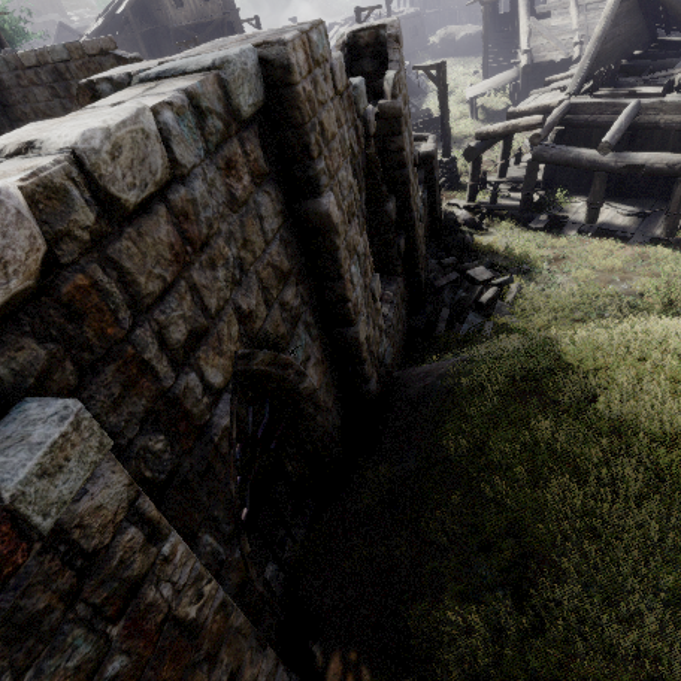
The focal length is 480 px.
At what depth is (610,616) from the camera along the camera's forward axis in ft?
10.6

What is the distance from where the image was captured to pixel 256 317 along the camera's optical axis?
4143mm

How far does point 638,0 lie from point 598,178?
9.49m

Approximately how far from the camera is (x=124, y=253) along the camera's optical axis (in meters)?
2.74

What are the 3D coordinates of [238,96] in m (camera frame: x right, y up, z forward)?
(-0.78, 1.90, 3.79)

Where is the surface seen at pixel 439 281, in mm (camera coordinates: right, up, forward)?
(2597, 1522, 12189)

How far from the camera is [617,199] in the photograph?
15993 mm

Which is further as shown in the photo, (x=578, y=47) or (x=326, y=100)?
(x=578, y=47)

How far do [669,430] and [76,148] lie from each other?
16.0 ft

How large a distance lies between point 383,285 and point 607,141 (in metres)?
9.12

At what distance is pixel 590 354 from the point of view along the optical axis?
18.2 feet

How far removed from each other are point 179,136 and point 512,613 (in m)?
4.10

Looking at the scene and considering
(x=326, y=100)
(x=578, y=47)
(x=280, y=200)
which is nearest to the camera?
(x=280, y=200)

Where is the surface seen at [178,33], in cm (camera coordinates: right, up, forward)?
(-1358, 2604, 4178)

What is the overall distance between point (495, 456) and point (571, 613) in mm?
1494

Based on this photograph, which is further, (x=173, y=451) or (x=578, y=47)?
(x=578, y=47)

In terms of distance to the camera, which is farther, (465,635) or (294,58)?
(294,58)

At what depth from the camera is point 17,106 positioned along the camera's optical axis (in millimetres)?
16869

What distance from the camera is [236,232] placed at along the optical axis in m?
3.86

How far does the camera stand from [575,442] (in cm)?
432

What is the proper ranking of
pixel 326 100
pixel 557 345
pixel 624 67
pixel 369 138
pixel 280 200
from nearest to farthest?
pixel 280 200
pixel 326 100
pixel 557 345
pixel 369 138
pixel 624 67

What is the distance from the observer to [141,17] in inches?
1722

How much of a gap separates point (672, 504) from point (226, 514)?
3.50 metres
